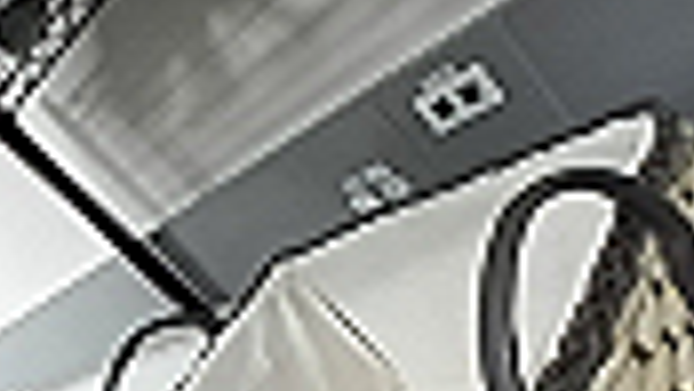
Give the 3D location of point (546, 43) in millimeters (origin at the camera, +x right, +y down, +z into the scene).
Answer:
(128, -97, 437)

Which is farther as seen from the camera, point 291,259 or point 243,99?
point 243,99

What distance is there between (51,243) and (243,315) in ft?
1.91

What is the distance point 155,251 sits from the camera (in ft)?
2.84

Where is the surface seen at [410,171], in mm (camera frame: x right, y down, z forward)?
(53, -19, 566)

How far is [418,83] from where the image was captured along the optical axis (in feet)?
1.67

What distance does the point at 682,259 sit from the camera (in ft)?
0.78

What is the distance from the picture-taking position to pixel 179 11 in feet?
2.13

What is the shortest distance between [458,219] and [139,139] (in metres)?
0.49

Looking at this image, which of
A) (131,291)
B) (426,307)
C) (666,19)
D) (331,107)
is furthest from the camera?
(131,291)

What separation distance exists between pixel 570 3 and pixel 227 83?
360 millimetres

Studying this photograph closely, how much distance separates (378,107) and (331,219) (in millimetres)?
153

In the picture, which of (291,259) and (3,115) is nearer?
(291,259)

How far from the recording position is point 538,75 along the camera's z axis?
1.488 ft

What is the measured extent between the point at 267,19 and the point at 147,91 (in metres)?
0.20

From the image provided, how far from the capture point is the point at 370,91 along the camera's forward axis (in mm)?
540

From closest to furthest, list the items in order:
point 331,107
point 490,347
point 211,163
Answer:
point 490,347 < point 331,107 < point 211,163

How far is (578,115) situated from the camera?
1.500 ft

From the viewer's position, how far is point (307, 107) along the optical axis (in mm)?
646

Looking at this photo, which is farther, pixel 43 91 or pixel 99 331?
pixel 99 331

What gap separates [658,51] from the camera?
0.40 m

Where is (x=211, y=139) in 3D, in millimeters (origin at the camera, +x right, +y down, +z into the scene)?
(-137, -57, 738)

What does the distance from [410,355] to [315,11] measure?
0.941ft
